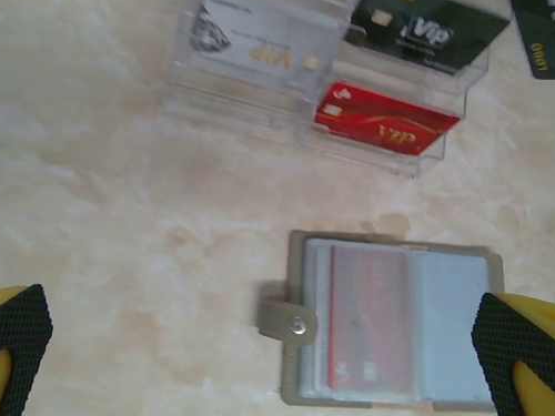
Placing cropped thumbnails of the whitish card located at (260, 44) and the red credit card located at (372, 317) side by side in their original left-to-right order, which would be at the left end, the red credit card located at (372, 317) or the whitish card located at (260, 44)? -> The whitish card
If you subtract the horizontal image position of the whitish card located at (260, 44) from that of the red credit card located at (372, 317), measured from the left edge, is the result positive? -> Yes
